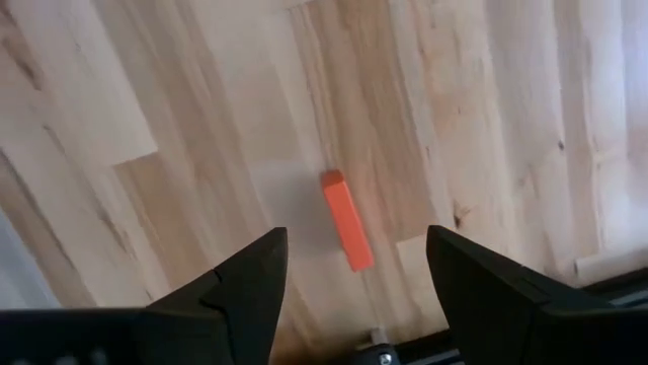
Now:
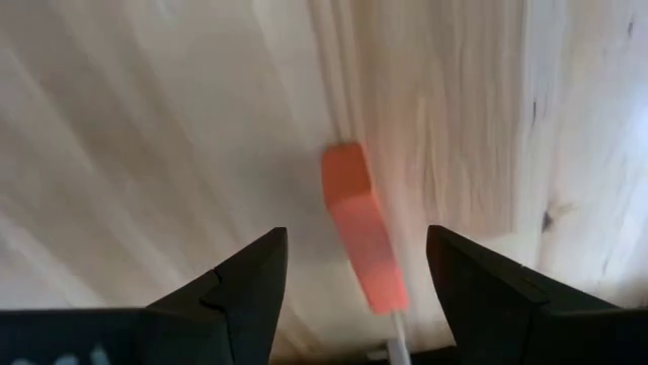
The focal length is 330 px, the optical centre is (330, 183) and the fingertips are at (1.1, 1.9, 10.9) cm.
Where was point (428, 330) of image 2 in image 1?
[401, 320]
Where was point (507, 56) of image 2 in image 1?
[406, 122]
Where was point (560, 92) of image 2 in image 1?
[438, 141]
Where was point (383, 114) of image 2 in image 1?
[350, 154]
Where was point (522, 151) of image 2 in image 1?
[429, 176]
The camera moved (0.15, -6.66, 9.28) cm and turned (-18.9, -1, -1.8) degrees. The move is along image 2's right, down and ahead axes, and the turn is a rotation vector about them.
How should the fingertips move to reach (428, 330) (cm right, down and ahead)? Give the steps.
Same point in image 1: (401, 320)
Lens distortion: small
With the camera's turn undone = (401, 320) rotated by (18.9, 1, 1.8) degrees = (399, 206)
Parallax in y = 206 − 330 = -124 px
Pixels from centre = 206 − 183 = 23 px
Depth = (focal length × move down − pixels from centre × move ahead) / parallax = (330 × (-6.66) − 23 × 9.28) / (-124) = (-2197.8 − 213.44) / (-124) = -2411.24 / (-124) = 19.4 cm
Right of the camera = (x − centre x) × depth / focal length = (428 − 330) × 19.4 / 330 = 5.8 cm
Down from the camera = (y − centre y) × depth / focal length = (330 − 183) × 19.4 / 330 = 8.6 cm
From the fingertips = (right, down, depth) − fingertips = (5.8, 8.6, 19.4) − (1.1, 1.9, 10.9) = (4.7, 6.7, 8.5) cm
Between the fingers? no
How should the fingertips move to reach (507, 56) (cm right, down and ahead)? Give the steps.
Same point in image 1: (406, 122)
Lens distortion: small
With the camera's turn undone = (406, 122) rotated by (18.9, 1, 1.8) degrees = (426, 0)
Parallax in x = 426 − 507 = -81 px
Pixels from centre = 426 − 330 = 96 px
Depth = (focal length × move right − pixels from centre × move ahead) / parallax = (330 × 0.15 − 96 × 9.28) / (-81) = (49.5 − 890.88) / (-81) = -841.38 / (-81) = 10.4 cm
Right of the camera = (x − centre x) × depth / focal length = (507 − 330) × 10.4 / 330 = 5.6 cm
Down from the camera = (y − centre y) × depth / focal length = (56 − 183) × 10.4 / 330 = -4.0 cm
From the fingertips = (right, down, depth) − fingertips = (5.6, -4.0, 10.4) − (1.1, 1.9, 10.9) = (4.5, -5.9, -0.5) cm
Between the fingers? no
